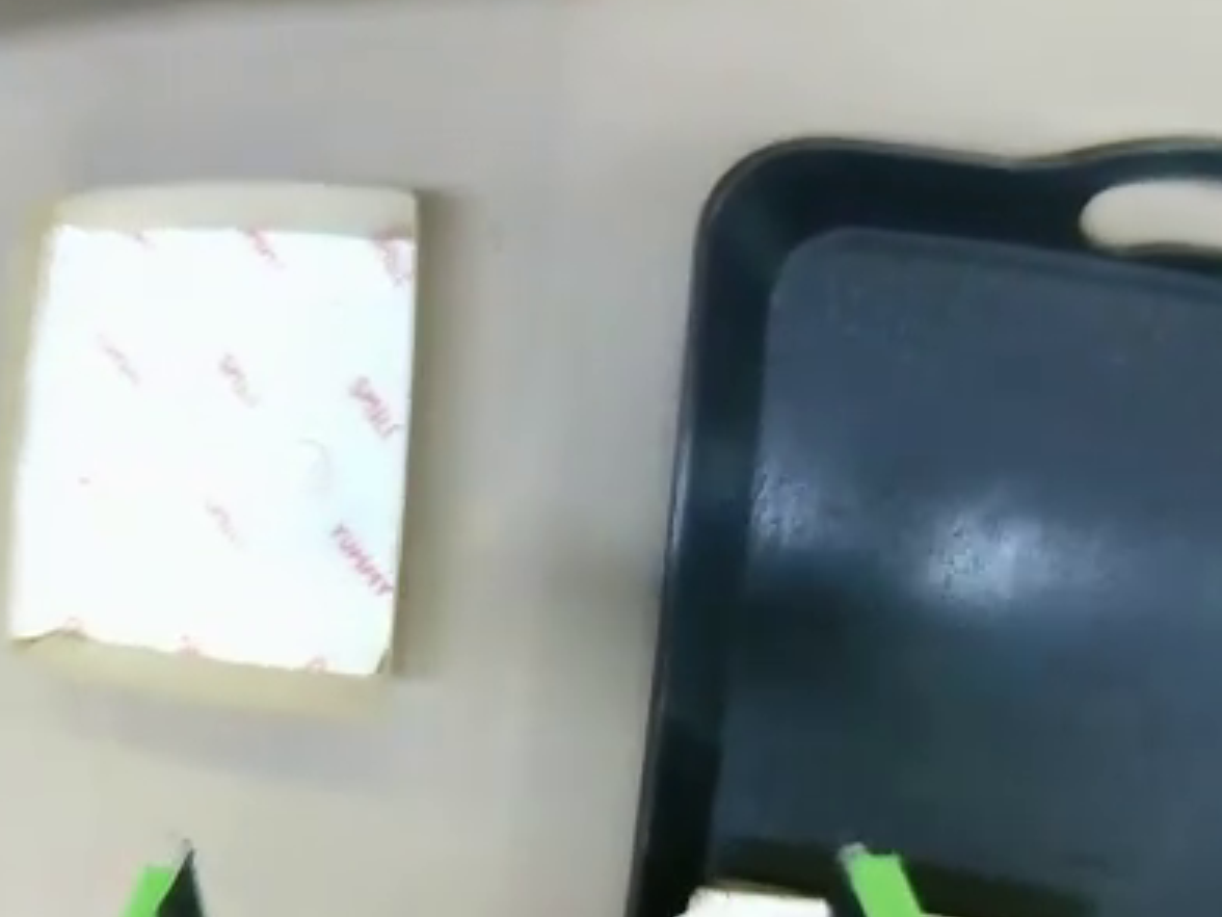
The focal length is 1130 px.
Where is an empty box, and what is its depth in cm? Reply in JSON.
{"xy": [216, 435], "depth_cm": 33.7}
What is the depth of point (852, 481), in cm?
29.1
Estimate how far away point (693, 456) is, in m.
0.28
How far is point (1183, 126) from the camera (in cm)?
25.6
